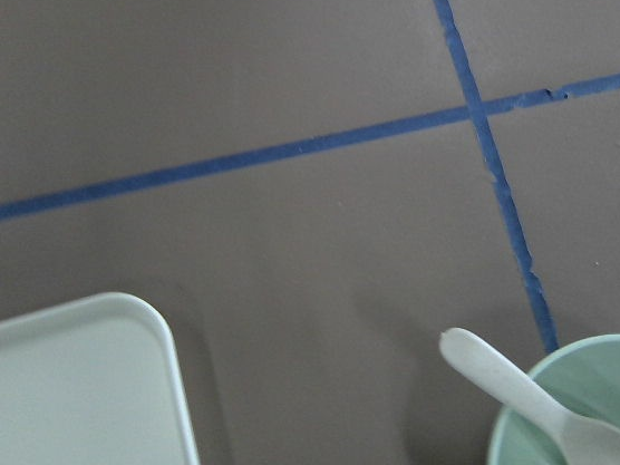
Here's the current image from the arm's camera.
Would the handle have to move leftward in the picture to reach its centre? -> yes
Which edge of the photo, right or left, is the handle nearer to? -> right
